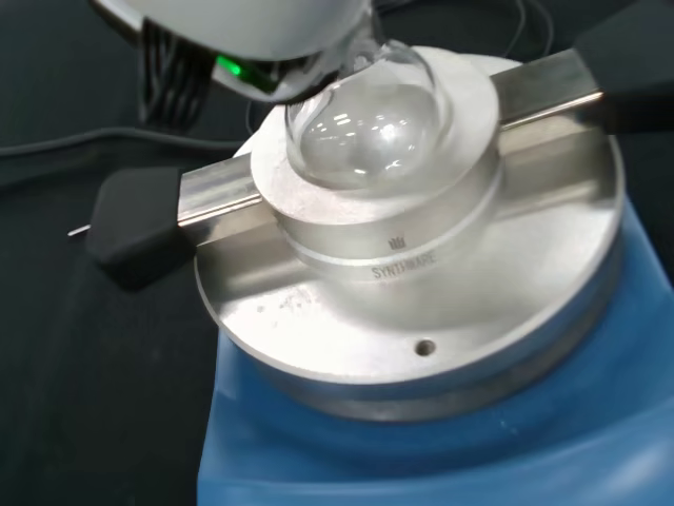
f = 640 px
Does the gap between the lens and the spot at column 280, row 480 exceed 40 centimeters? no
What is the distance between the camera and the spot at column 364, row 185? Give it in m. 0.181 meters
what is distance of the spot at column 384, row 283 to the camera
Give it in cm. 19.3 centimeters
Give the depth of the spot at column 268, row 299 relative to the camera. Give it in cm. 20.2 centimeters
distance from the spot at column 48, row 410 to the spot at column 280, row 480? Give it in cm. 18.0 centimeters
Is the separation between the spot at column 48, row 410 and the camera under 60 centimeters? yes
